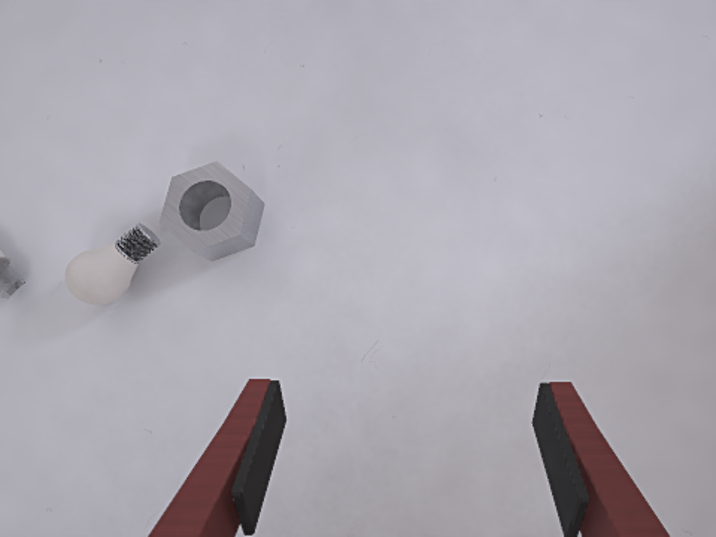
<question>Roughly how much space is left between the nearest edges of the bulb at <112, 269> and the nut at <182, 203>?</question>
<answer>~8 mm.</answer>
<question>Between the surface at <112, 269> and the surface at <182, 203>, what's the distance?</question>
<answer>~42 mm.</answer>
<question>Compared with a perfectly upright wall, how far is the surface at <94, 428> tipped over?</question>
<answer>~90 degrees.</answer>
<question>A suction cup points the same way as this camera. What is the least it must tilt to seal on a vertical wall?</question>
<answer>~76 degrees.</answer>
